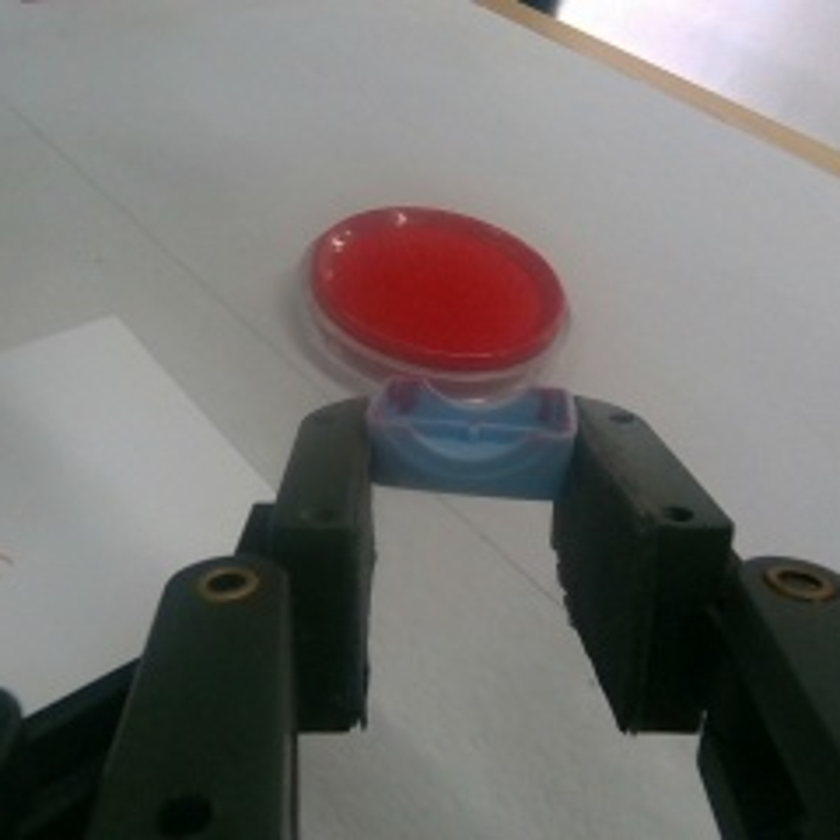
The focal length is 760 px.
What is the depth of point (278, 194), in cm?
27.0
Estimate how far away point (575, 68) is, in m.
0.404
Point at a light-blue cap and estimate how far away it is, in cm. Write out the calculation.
Position in the image: (470, 435)
Edge pixels: (371, 438), (571, 443)
Size in pixels = √((571 − 371)² + (443 − 438)²) = 200 px
Physical size ≈ 2.2 cm
Distance from the camera = focal length × physical size / size in pixels = 760 × 2.2 / 200 = 8.4 cm
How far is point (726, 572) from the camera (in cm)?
7.0
